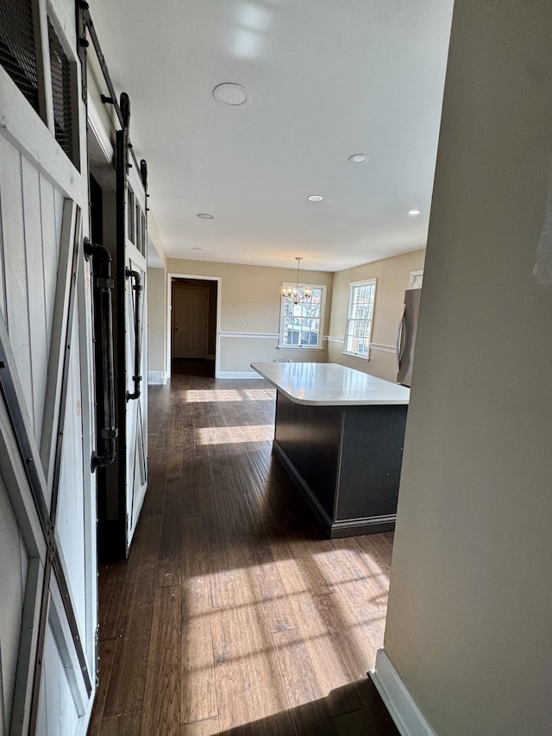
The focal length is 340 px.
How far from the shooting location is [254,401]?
5750 millimetres

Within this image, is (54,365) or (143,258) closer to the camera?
(54,365)

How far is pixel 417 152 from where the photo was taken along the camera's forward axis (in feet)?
7.63

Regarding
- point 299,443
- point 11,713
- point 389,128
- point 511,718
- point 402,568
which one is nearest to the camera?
point 11,713

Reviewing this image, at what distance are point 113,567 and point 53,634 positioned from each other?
1177mm

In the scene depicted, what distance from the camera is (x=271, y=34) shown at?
1423mm

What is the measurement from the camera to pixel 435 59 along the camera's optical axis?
152 cm

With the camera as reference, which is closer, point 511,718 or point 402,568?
point 511,718

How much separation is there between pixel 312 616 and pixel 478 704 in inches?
34.7

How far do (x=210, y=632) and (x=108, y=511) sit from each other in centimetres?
87

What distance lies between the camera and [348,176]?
276cm

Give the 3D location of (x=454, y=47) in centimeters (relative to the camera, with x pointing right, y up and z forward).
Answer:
(54, 98, 104)

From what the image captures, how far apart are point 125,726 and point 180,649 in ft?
1.00

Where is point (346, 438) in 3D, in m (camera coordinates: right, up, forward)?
(0.45, -0.45, 2.19)

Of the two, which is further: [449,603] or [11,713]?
[449,603]

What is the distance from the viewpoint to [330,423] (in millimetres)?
2348

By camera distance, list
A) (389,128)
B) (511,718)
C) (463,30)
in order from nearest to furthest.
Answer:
(511,718)
(463,30)
(389,128)

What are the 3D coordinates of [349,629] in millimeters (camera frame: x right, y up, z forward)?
(341, -1209, 1581)

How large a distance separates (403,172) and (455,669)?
293cm

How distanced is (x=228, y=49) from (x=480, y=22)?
3.52 feet

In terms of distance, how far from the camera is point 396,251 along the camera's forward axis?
18.0 ft

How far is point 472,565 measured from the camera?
0.93m

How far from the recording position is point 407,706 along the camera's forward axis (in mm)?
1167
